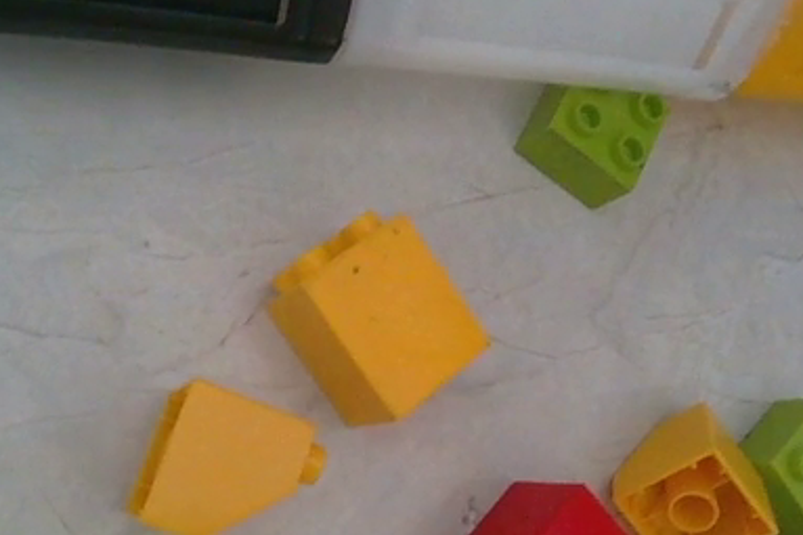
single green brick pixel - column 596, row 137
